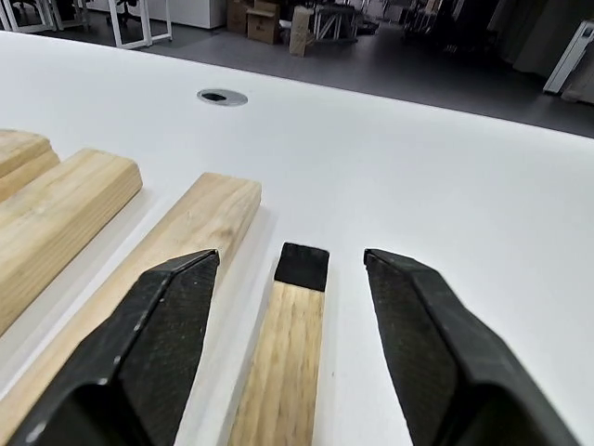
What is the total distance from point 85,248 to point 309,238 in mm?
120

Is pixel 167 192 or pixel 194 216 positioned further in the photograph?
pixel 167 192

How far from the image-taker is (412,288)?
2.65 inches

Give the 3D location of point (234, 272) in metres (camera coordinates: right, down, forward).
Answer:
(-0.031, 0.017, 0.147)

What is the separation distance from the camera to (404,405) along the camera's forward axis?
72 mm

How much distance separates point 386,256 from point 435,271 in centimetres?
2.1

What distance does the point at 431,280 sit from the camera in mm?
68

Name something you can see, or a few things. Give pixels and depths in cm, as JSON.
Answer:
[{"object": "short crossbar", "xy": [289, 357], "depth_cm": 10.5}]

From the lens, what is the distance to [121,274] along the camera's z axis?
11.4 centimetres

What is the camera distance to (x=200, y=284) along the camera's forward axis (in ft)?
0.291

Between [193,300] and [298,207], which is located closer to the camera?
[193,300]

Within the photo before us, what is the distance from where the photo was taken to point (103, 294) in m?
0.107

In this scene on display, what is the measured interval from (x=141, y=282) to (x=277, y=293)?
6.6 cm

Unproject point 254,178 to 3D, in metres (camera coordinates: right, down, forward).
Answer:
(-0.030, -0.047, 0.213)

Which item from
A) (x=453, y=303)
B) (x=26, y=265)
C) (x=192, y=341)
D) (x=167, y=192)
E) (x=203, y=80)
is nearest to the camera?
(x=453, y=303)

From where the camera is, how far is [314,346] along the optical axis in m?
0.109

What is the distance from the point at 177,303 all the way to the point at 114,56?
1.557 feet

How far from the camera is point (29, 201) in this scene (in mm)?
137
